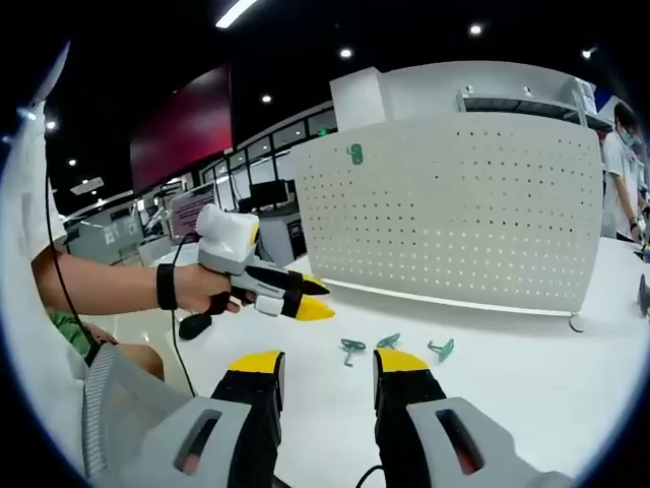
Range to the spot at column 444, row 199, in millimetres? Leave out the unit. Answer: 339
Range to the spot at column 364, row 252, in millimetres? Leave out the unit. Answer: 486
Range to the spot at column 276, row 222, in millimetres? Leave out the unit. Answer: 2320
Range to the spot at column 267, row 203, in millimetres? Leave out the unit. Answer: 2901
